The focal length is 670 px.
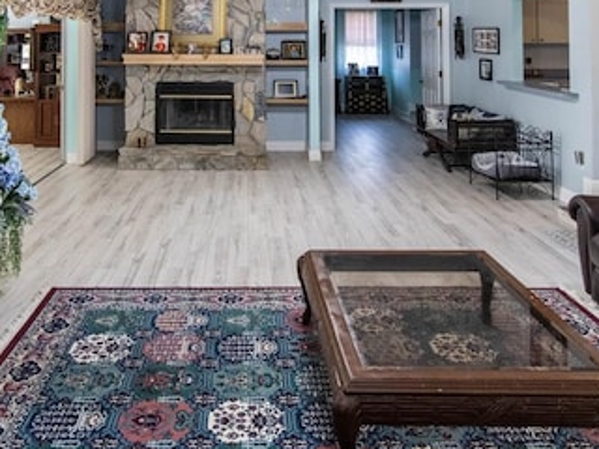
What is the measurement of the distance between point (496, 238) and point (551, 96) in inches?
90.2

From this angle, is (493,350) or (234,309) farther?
(234,309)

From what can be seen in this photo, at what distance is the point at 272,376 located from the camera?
3.01 meters

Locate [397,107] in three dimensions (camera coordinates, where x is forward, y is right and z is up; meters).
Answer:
(15.07, 2.15, 2.62)

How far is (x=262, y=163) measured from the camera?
28.2ft

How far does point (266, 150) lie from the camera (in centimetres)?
922

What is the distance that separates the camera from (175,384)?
2911 mm

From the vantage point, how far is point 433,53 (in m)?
10.8

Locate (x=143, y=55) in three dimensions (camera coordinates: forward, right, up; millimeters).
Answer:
(8615, -2077, 2249)

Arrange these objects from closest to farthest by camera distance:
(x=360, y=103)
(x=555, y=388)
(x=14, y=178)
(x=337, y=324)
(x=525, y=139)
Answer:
(x=555, y=388), (x=337, y=324), (x=14, y=178), (x=525, y=139), (x=360, y=103)

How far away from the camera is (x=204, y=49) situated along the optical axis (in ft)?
29.1

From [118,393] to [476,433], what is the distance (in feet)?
4.67

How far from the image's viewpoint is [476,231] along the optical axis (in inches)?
221

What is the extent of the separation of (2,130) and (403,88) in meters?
11.7

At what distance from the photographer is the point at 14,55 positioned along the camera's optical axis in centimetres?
1026

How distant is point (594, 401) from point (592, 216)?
2.01 meters

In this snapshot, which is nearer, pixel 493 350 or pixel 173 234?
pixel 493 350

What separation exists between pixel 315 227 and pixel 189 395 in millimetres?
3014

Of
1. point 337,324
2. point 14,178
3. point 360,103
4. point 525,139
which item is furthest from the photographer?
point 360,103

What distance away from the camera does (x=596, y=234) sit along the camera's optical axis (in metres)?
3.87

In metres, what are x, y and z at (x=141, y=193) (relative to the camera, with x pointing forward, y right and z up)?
(6.97, -1.68, 0.33)

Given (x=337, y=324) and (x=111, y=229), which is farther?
(x=111, y=229)

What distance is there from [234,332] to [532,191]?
4.80 meters
